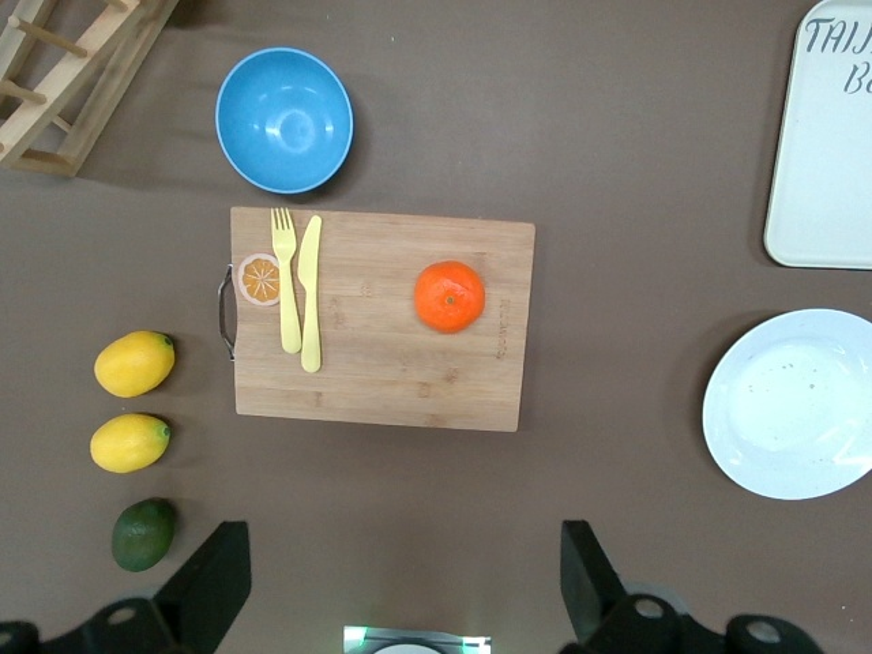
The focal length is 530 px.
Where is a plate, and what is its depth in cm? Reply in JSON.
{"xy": [788, 394], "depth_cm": 61.1}
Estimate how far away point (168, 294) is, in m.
0.602
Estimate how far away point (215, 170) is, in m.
0.573
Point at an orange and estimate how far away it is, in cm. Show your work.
Location: (450, 289)
Edge pixels: (449, 260), (449, 333)
Apparent span = 333 − 260 = 73 px
Actual span ≈ 7.4 cm
Distance from the camera = focal length × actual span ÷ apparent span = 530 × 7.4 ÷ 73 = 53.7 cm
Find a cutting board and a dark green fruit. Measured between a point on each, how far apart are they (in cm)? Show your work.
Cutting board: at (391, 371), depth ≈ 60.5 cm
Dark green fruit: at (143, 532), depth ≈ 60.6 cm
Offset across the image ≈ 34.3 cm
Depth offset = 60.6 − 60.5 = 0.1 cm
Distance = √(offset across the image² + depth offset²) = √(34.3² + 0.1²) = 34.3 cm
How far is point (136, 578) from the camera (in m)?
0.675
